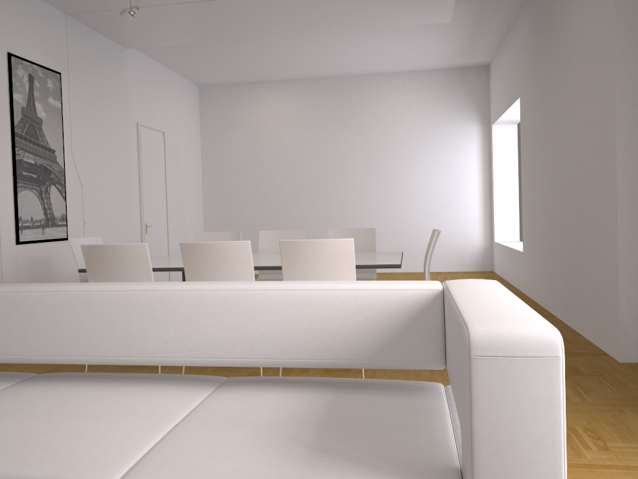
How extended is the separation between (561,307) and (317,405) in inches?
169

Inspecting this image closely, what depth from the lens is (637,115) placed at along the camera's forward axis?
372 centimetres

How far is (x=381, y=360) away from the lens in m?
1.71

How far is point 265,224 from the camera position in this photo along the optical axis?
10100mm

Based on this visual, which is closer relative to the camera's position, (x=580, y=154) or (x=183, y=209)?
(x=580, y=154)

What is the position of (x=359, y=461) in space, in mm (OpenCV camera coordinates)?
(91, 529, 1255)

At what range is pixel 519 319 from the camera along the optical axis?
1.15 m

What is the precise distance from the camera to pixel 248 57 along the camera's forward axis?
27.7 feet

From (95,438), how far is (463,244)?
869cm

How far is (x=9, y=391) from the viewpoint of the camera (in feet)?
6.03

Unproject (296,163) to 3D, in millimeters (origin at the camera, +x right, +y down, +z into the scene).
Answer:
(-399, -1158, 9972)

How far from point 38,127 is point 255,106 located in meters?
5.01

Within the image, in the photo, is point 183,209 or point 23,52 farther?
point 183,209

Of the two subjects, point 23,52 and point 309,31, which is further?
point 309,31

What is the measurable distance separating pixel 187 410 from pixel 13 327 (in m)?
0.76

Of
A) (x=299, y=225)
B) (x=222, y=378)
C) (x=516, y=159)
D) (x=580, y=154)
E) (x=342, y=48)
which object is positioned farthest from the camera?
(x=299, y=225)

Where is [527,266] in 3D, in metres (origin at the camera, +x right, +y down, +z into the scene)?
(2.53, 0.47, 6.71)

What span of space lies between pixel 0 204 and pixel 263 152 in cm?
554

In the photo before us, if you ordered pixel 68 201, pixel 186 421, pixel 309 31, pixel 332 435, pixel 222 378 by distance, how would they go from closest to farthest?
pixel 332 435 < pixel 186 421 < pixel 222 378 < pixel 68 201 < pixel 309 31

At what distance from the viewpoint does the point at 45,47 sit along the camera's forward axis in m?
5.64

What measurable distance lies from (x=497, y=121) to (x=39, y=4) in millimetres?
6557

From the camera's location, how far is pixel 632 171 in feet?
12.3

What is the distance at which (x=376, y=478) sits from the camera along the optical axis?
1177mm
